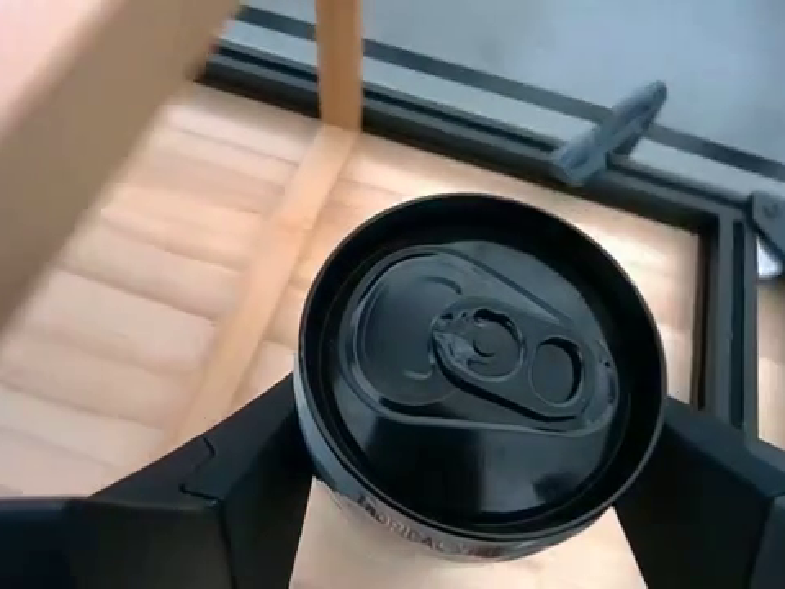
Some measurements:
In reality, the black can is 5.7 centimetres wide.
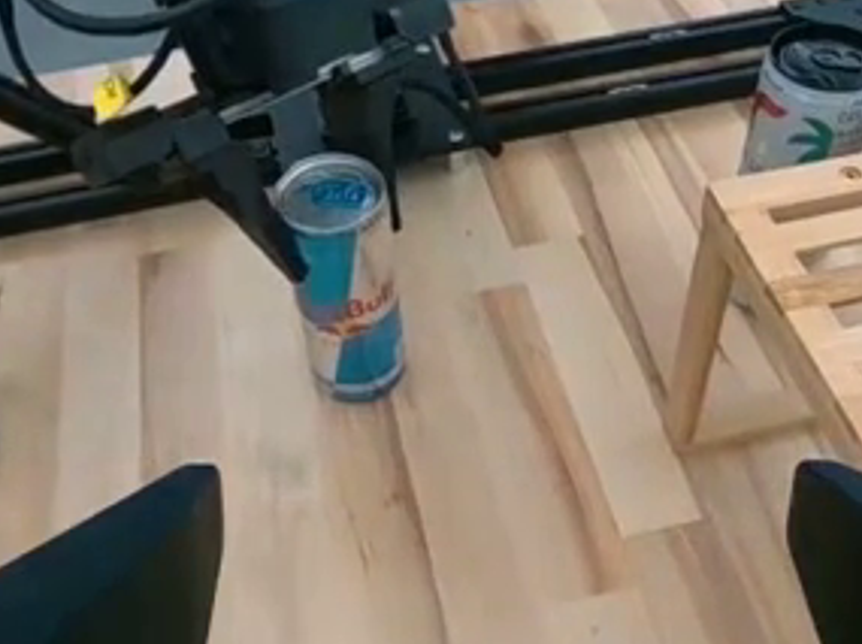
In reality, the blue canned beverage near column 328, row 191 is 4.8 centimetres wide.
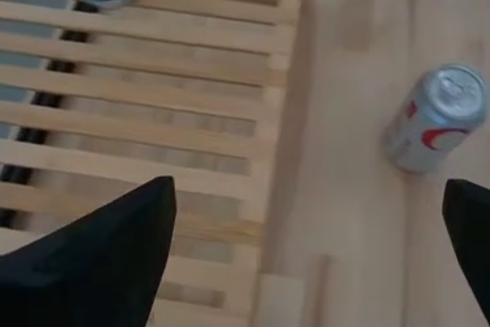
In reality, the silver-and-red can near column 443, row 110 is 5.9 centimetres wide.
